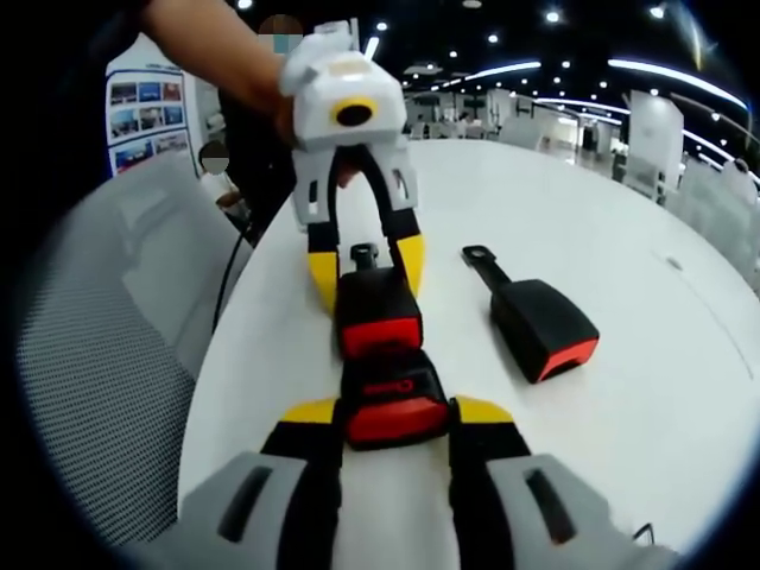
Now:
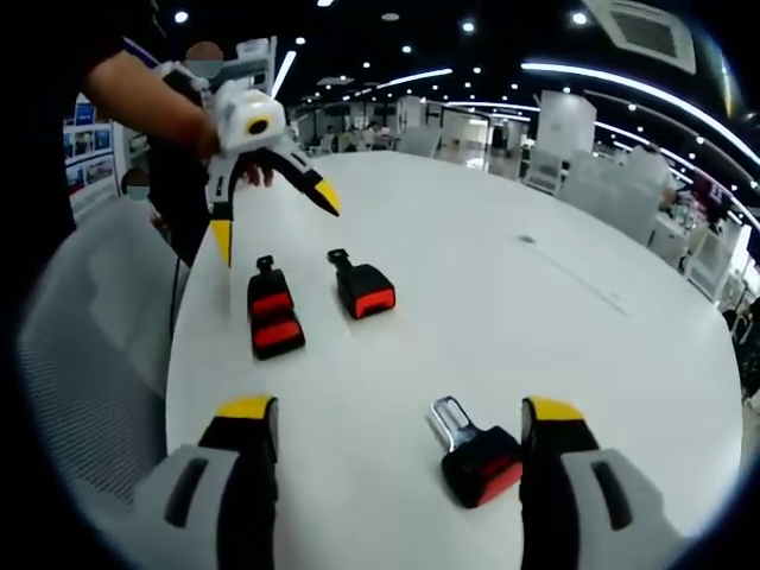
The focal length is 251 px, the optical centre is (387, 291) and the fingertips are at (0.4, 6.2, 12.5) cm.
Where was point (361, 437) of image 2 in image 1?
out of view
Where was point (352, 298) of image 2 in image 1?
[539, 350]
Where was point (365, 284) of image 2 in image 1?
[557, 328]
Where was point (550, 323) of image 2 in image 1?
out of view
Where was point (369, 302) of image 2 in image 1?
[565, 358]
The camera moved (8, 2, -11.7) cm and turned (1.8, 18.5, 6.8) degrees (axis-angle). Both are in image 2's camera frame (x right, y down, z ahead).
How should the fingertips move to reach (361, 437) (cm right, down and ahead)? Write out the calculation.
Same point in image 1: out of view, so can't triangulate
Depth by eye ≈ 16.2 cm
Right of the camera ≈ -1.9 cm
Down from the camera ≈ 10.8 cm
From the fingertips = (right, down, depth) - fingertips = (-1.9, 10.8, 16.2) - (0.4, 6.2, 12.5) = (-2.3, 4.6, 3.7) cm
If I closed now, would that point be between the fingertips? no
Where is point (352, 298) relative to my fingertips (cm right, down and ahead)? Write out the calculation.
Same point in image 1: (539, 350)
Lens distortion: too large to triangulate
Depth by eye ≈ 24.9 cm
Right of the camera = (x - centre x) * depth / focal length = (352 - 387) * 24.9 / 251 = -3.5 cm
Down from the camera = (y - centre y) * depth / focal length = (298 - 291) * 24.9 / 251 = 0.7 cm
From the fingertips = (right, down, depth) - fingertips = (-3.5, 0.7, 24.9) - (0.4, 6.2, 12.5) = (-3.9, -5.5, 12.4) cm
If I closed now, would that point be between the fingertips? no
